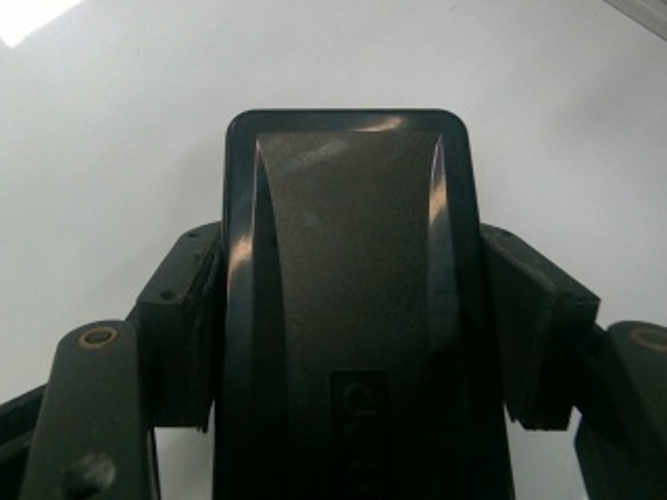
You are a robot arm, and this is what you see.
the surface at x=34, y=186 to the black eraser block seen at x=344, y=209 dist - 3.9 inches.
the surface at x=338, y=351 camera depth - 3.0 inches.
